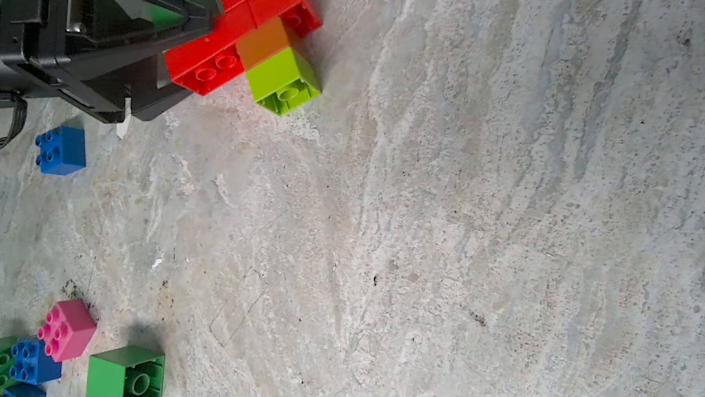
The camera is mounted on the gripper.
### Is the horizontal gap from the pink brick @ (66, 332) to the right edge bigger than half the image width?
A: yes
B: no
A

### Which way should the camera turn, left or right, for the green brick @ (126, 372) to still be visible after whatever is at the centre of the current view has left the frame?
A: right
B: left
B

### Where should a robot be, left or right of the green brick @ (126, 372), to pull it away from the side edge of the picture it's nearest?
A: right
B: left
A

